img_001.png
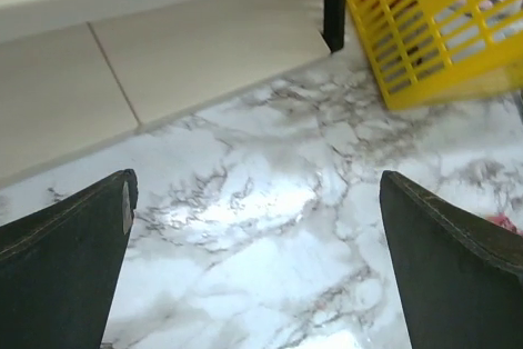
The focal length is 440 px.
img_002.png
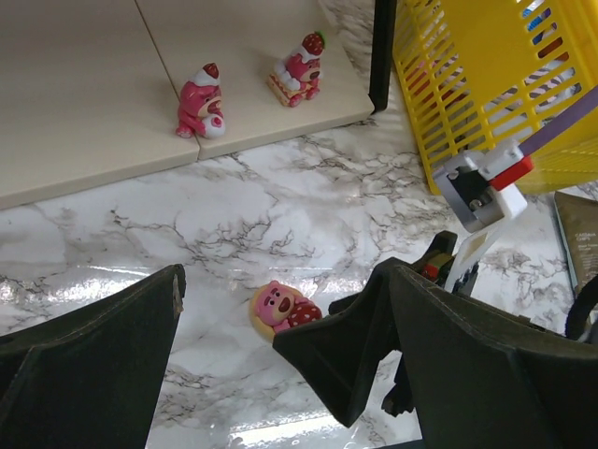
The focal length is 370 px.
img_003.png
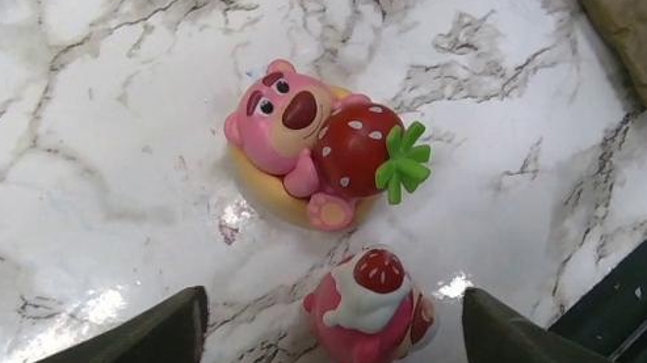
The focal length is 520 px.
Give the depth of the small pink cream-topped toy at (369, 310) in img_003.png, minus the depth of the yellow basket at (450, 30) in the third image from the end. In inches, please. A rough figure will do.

-11 inches

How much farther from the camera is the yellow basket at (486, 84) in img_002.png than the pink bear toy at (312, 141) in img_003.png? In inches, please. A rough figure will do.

9 inches

